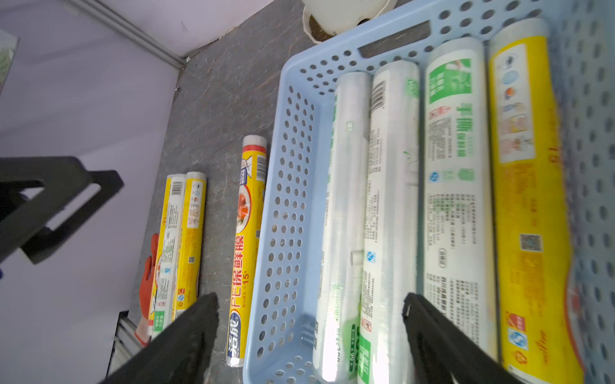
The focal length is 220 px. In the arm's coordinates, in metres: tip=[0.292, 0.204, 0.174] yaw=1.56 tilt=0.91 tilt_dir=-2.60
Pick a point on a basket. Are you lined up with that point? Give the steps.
Basket: at (280, 333)
Where the gripper would land if lowered vertically: (382, 282)
Offset right in the image ≈ -0.122 m
Offset up in the image ≈ -0.061 m
Image right, in the arm's axes = (cos(yaw), sin(yaw)) = (cos(1.56), sin(1.56)) = (0.011, 1.000)
Image up, in the arm's axes = (-sin(yaw), cos(yaw)) = (-1.000, 0.011)
Move = offset right × image right + offset up × image up = -0.122 × (0.011, 1.000) + (-0.061) × (-1.000, 0.011) = (0.060, -0.123) m
Goal = tip + move = (0.292, 0.204) + (0.060, -0.123) = (0.352, 0.081) m
Distance to move = √(0.060² + (-0.123)²) = 0.137 m
Lined up (within 0.02 m)? 0.137 ≥ 0.02, so no
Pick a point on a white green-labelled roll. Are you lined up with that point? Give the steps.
White green-labelled roll: at (336, 333)
Where the gripper would land if lowered vertically: (382, 282)
Offset right in the image ≈ -0.047 m
Offset up in the image ≈ -0.046 m
Image right, in the arm's axes = (cos(yaw), sin(yaw)) = (cos(1.56), sin(1.56)) = (0.011, 1.000)
Image up, in the arm's axes = (-sin(yaw), cos(yaw)) = (-1.000, 0.011)
Move = offset right × image right + offset up × image up = -0.047 × (0.011, 1.000) + (-0.046) × (-1.000, 0.011) = (0.045, -0.048) m
Goal = tip + move = (0.292, 0.204) + (0.045, -0.048) = (0.337, 0.156) m
Distance to move = √(0.045² + (-0.048)²) = 0.066 m
Lined up (within 0.02 m)? 0.066 ≥ 0.02, so no
